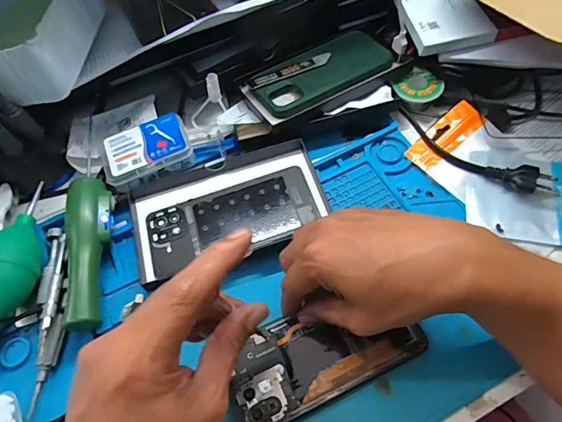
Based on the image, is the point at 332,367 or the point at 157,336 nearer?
the point at 157,336

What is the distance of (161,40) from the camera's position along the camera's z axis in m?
0.448

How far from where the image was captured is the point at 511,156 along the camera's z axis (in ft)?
1.349

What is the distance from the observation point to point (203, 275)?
230 millimetres

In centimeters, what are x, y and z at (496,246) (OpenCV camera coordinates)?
(13.6, 2.2, 26.2)

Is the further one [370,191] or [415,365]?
[370,191]

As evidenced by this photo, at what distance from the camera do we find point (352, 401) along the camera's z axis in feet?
1.054

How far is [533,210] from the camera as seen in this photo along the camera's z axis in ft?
1.257

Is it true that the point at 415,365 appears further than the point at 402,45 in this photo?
No

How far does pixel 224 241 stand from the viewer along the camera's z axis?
0.808ft

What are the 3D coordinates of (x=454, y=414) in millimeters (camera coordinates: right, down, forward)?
(131, 153, 316)

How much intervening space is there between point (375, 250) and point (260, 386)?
150mm

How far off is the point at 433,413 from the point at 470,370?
0.043 metres

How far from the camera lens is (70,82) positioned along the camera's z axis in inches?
15.78

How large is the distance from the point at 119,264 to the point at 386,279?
0.260 m

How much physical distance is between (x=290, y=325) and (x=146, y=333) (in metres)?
0.157

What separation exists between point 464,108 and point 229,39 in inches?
10.55

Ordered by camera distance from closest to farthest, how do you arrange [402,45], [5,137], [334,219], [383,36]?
[334,219]
[5,137]
[402,45]
[383,36]

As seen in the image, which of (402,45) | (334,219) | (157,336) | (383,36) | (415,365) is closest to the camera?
(157,336)

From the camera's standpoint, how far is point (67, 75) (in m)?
0.395

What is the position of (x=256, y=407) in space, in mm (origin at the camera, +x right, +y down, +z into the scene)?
(-18, 149, 324)

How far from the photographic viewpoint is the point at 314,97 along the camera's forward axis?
43.9 cm

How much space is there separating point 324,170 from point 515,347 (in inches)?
9.16
